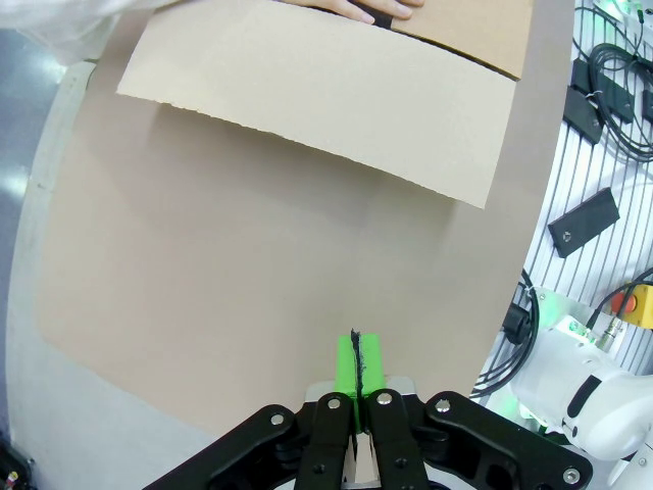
the surface at (424, 28) observed depth: 27.3 centimeters
nearer the camera, the surface at (67, 340) or the surface at (556, 108): The surface at (556, 108)
estimated depth of the surface at (401, 22): 27.5 centimeters
the surface at (384, 175)–the surface at (67, 340) distance: 47.5 centimeters
